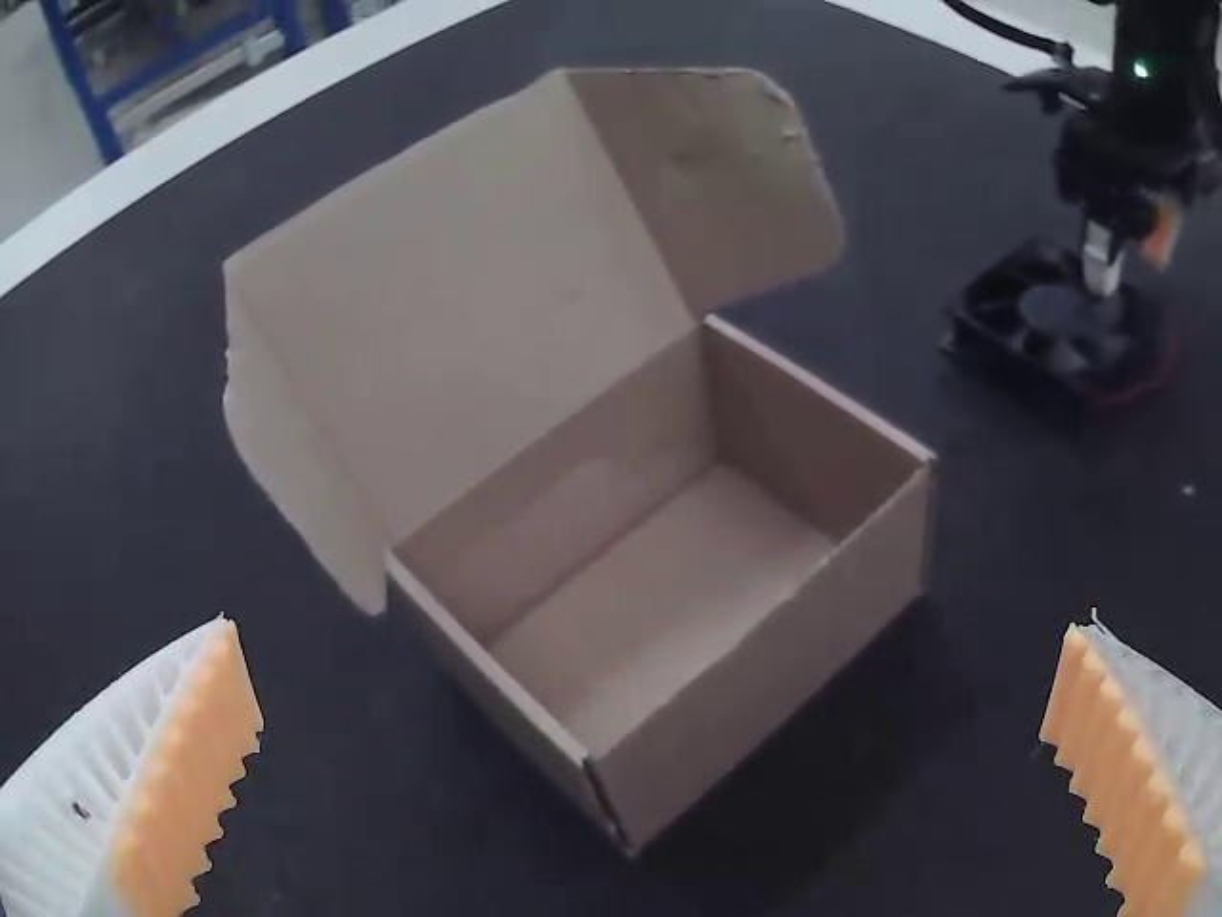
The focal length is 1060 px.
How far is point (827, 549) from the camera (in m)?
0.471
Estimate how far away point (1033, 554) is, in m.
0.452
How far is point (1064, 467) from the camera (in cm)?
48.2
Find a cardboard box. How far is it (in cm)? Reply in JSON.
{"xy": [642, 526], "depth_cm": 49.4}
